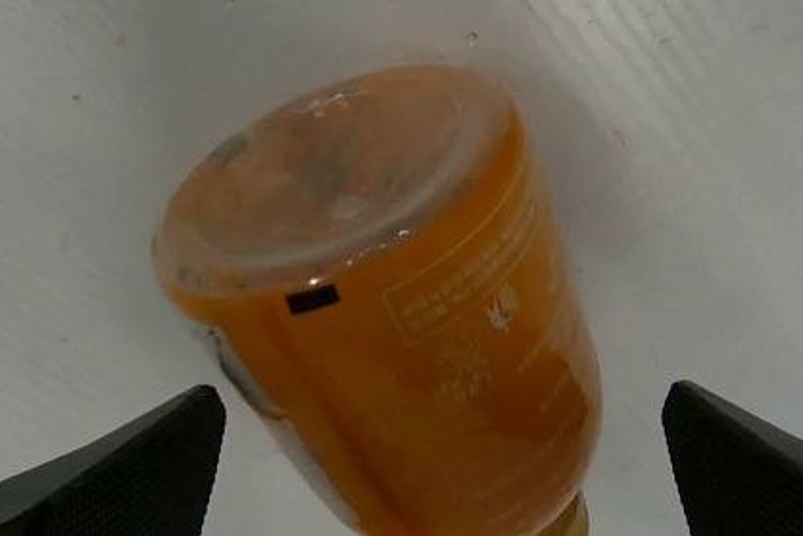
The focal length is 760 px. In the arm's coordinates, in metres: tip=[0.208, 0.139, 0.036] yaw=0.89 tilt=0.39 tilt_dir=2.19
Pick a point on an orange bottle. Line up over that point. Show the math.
Orange bottle: at (364, 256)
Going straight down, the gripper lands at: (442, 379)
Error right in the picture ≈ -0.013 m
Error up in the picture ≈ 0.041 m
Picture right, in the arm's axes = (cos(yaw), sin(yaw)) = (cos(0.89), sin(0.89)) = (0.629, 0.777)
Picture up, in the arm's axes = (-sin(yaw), cos(yaw)) = (-0.777, 0.629)
Move = error right · picture right + error up · picture up = -0.013 · (0.629, 0.777) + 0.041 · (-0.777, 0.629) = (-0.040, 0.016) m
New position = tip + move = (0.208, 0.139) + (-0.040, 0.016) = (0.168, 0.155) m
Length of the move = √((-0.040)² + 0.016²) = 0.043 m
Already lined up (within 0.02 m)? 0.043 ≥ 0.02, so no
